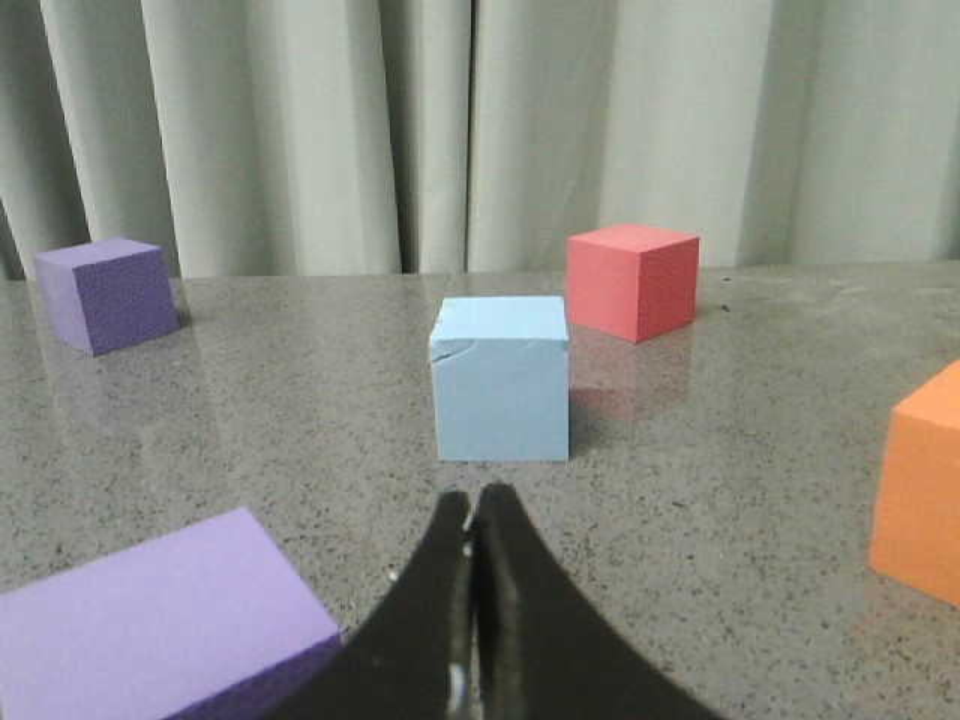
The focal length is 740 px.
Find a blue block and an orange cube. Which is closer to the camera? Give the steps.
Blue block: pixel (498, 348), depth ~ 32.0 cm
Orange cube: pixel (915, 548), depth ~ 24.5 cm
Comparison: 24.5 < 32.0
Answer: orange cube
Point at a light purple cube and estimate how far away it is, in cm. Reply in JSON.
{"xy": [108, 296], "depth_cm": 48.0}
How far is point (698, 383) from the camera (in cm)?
40.8
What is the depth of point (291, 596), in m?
0.168
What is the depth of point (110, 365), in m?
0.466
